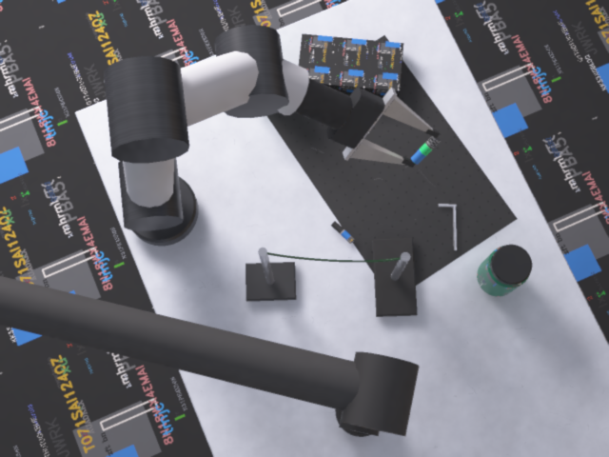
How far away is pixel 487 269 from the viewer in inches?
55.14

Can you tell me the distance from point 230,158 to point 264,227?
0.129 m

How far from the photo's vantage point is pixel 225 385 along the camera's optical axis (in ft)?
4.796

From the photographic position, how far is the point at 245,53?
120.5 centimetres

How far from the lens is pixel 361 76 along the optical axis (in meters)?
1.528

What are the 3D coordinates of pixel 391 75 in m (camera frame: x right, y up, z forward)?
(0.143, 0.251, 1.528)

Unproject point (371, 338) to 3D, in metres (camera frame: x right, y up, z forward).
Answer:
(0.107, -0.175, 1.476)

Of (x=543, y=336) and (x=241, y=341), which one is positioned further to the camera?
(x=543, y=336)

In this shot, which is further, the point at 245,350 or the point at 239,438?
the point at 239,438

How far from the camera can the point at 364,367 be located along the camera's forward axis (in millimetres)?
825

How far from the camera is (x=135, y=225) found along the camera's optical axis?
138.6 centimetres

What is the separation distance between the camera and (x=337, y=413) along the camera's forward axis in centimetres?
141.8

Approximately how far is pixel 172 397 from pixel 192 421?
72mm

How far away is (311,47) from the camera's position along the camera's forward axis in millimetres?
1540

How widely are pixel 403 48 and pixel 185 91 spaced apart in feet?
1.995

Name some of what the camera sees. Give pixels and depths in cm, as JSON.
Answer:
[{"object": "jar", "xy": [504, 270], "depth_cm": 137.7}, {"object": "box", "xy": [352, 63], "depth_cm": 153.4}]

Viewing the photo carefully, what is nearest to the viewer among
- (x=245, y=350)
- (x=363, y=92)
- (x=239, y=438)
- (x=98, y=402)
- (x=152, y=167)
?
(x=245, y=350)

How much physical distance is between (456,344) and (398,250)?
0.570ft
